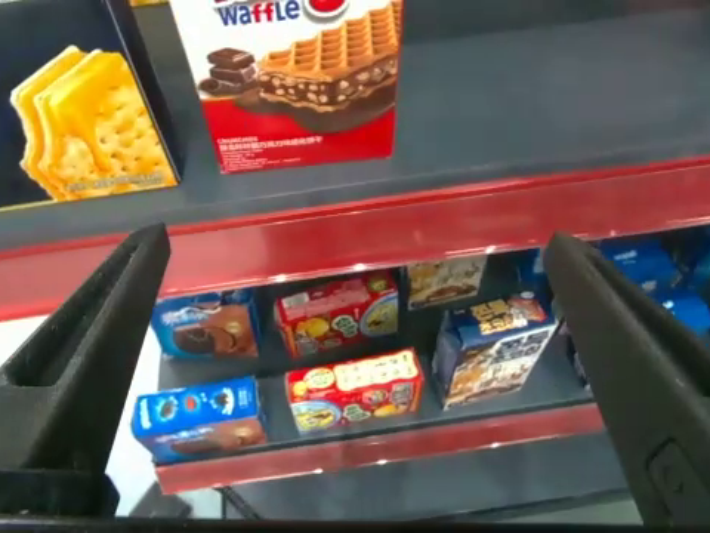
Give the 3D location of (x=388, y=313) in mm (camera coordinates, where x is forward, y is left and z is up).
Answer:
(596, -40, -57)

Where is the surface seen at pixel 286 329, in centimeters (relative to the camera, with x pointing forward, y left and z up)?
(58.8, 8.5, -7.7)

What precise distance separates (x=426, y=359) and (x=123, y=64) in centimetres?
48.4

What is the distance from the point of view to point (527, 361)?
0.524m

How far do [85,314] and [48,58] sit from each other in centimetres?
17.0

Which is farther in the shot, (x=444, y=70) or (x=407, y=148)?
(x=444, y=70)

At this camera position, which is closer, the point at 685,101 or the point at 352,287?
the point at 685,101

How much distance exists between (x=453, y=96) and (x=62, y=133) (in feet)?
0.722

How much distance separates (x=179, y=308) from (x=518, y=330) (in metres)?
0.366

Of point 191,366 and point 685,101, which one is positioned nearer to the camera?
point 685,101

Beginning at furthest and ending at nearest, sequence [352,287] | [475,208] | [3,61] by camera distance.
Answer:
[352,287]
[475,208]
[3,61]

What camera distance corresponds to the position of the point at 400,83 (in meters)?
0.312

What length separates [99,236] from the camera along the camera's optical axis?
9.31 inches

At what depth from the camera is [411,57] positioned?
1.095 feet

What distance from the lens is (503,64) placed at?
12.85 inches

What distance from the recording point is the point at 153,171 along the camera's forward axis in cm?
24.8

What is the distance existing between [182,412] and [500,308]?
13.80 inches

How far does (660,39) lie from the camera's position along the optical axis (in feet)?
1.131

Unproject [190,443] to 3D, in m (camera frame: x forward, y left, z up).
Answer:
(0.515, 0.181, -0.194)

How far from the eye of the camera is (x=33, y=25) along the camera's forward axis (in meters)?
0.191

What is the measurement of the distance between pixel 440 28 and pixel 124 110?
24.0cm

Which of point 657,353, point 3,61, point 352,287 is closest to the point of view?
point 657,353

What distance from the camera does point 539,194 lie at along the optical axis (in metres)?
0.263
